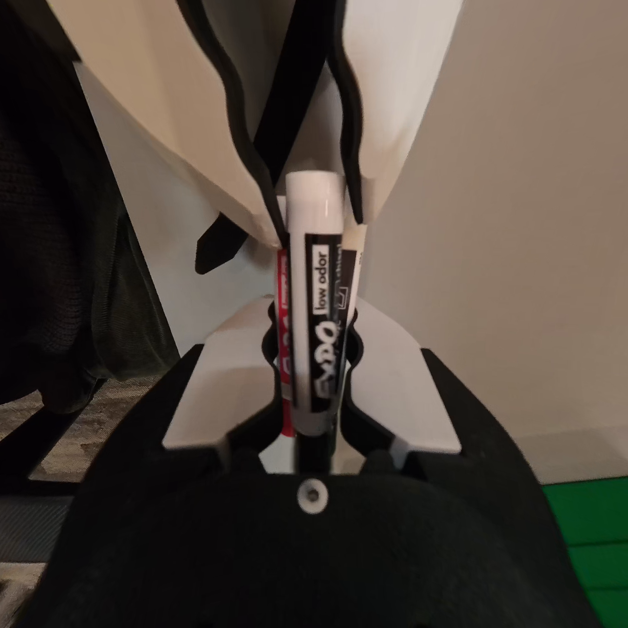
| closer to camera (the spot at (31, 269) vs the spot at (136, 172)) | spot at (136, 172) |
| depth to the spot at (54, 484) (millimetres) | 224 |
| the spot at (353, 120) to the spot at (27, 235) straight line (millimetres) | 243 |
